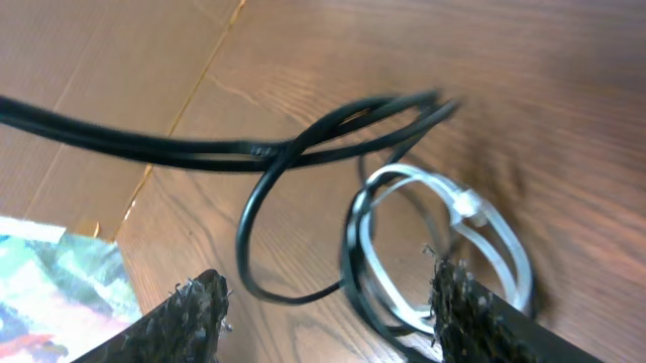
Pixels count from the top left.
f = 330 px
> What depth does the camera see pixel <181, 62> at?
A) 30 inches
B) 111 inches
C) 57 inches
A
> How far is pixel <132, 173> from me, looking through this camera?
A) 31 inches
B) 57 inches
A
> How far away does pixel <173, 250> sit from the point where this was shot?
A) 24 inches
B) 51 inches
A
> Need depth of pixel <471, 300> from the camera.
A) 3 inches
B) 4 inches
A
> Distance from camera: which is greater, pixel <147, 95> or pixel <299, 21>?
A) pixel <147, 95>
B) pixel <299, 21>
A
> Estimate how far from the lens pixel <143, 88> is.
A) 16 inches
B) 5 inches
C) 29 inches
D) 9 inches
C
